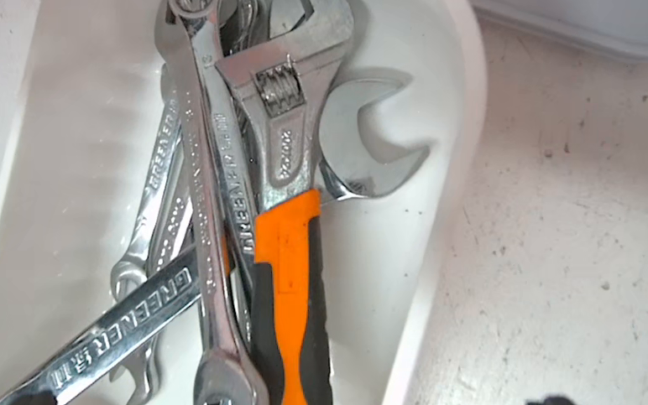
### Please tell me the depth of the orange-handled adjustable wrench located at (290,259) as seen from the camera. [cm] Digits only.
20.7

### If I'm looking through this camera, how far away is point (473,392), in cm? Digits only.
22.7

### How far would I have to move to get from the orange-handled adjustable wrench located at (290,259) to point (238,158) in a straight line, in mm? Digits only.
41

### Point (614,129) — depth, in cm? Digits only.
20.0

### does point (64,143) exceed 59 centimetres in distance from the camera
no

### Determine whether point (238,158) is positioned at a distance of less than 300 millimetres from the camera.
yes

